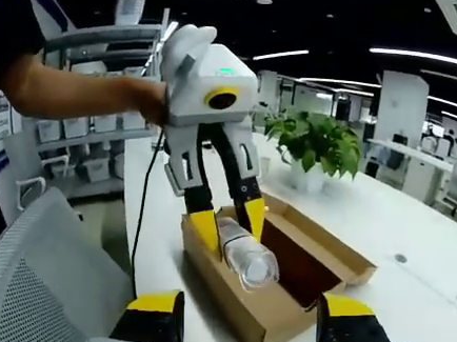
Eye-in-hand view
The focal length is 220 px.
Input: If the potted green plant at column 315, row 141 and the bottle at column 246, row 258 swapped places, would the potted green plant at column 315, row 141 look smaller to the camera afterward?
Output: no
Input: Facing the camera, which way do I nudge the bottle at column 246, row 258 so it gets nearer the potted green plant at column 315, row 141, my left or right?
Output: left
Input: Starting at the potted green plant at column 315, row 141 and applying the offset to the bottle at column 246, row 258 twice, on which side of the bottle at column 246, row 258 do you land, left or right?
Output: left
